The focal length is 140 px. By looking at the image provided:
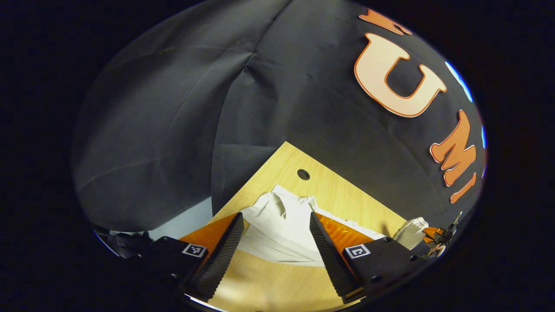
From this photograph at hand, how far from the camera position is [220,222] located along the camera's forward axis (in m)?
0.111

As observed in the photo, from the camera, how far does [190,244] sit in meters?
0.063

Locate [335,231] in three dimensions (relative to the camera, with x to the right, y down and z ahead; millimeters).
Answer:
(50, 70, 96)

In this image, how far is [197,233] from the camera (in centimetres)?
8.4

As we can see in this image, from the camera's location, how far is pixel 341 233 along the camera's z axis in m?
0.090

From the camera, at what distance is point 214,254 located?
0.204 ft

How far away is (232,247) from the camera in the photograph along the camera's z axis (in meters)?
0.091

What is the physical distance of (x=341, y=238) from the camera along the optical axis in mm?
82

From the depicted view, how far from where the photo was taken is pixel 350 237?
8.1 centimetres

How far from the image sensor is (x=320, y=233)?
0.101m
